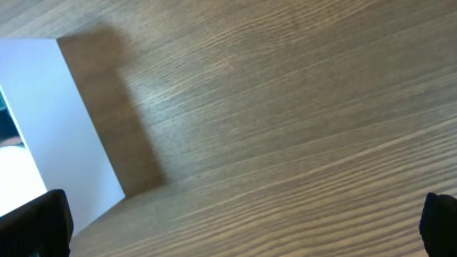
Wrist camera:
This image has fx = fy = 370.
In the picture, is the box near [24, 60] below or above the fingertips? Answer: above
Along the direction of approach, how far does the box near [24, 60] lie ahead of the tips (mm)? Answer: 248 millimeters
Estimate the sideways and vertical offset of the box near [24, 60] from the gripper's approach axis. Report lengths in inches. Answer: 8.7 inches left, 2.4 inches down
